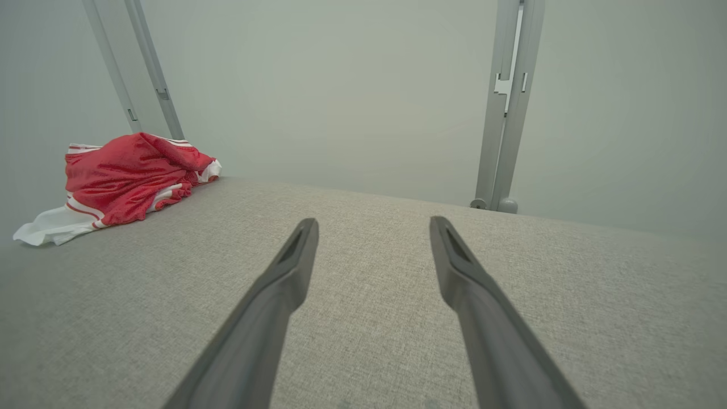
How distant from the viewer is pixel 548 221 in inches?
13.06

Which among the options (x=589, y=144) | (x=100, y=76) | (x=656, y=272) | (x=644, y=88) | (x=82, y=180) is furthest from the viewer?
(x=100, y=76)

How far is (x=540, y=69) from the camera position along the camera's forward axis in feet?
1.633

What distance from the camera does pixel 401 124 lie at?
638 mm

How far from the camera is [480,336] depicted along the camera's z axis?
66 mm

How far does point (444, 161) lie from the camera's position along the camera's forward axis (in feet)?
2.084

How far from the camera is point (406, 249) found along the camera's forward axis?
0.901ft

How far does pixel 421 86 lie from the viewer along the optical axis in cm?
58.5

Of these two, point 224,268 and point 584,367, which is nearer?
point 584,367

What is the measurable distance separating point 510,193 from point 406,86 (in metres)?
0.329

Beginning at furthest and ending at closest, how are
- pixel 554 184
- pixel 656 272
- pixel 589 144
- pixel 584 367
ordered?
pixel 554 184
pixel 589 144
pixel 656 272
pixel 584 367

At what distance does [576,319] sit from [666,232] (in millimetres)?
547

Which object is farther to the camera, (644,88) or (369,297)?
(644,88)

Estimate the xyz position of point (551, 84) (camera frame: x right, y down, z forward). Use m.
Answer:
(0.344, -0.218, 0.501)

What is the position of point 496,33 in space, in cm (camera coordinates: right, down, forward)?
(24.0, -30.7, 49.5)

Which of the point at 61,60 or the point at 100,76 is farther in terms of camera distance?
the point at 100,76

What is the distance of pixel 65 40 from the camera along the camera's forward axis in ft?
2.169

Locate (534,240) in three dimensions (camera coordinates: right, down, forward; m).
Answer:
(0.175, 0.037, 0.284)

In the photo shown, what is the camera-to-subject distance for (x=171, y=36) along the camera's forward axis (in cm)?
79.8

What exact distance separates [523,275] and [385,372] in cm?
14.3

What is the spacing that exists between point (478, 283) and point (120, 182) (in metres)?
0.466

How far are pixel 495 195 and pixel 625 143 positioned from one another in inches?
9.56

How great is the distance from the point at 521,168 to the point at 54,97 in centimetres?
112.8
